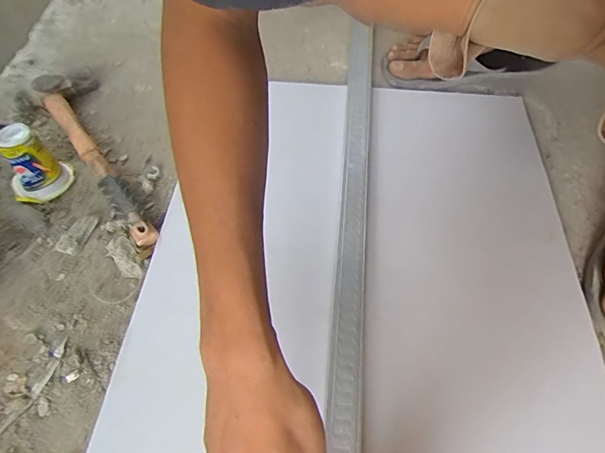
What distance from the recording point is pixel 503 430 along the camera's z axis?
0.401 m

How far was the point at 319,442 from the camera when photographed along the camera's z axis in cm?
25.4

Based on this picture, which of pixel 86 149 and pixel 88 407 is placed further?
pixel 86 149

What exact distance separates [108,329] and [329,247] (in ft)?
1.070

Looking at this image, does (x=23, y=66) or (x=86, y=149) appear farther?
(x=23, y=66)

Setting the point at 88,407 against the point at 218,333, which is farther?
the point at 88,407

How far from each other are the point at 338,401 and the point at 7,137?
0.481 metres

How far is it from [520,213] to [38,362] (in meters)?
0.602

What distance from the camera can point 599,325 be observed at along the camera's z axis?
442 mm

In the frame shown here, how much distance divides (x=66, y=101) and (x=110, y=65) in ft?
0.400

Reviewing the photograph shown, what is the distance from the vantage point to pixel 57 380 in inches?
16.46

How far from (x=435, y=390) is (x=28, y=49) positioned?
31.51 inches

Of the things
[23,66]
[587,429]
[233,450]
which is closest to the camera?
[233,450]

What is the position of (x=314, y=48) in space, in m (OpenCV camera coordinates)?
(0.020, -0.312, 0.702)

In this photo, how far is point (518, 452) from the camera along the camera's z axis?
0.390 meters

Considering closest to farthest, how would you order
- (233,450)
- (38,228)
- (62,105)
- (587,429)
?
(233,450) < (587,429) < (38,228) < (62,105)

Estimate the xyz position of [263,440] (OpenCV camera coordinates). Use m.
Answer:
(-0.023, 0.127, 0.238)

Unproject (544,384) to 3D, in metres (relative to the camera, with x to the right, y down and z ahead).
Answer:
(0.252, 0.165, 0.418)

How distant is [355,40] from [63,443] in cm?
68.3

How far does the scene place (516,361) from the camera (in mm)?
434

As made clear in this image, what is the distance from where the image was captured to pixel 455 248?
1.705ft

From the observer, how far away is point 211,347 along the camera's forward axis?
9.97 inches

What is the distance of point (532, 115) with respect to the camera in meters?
0.614
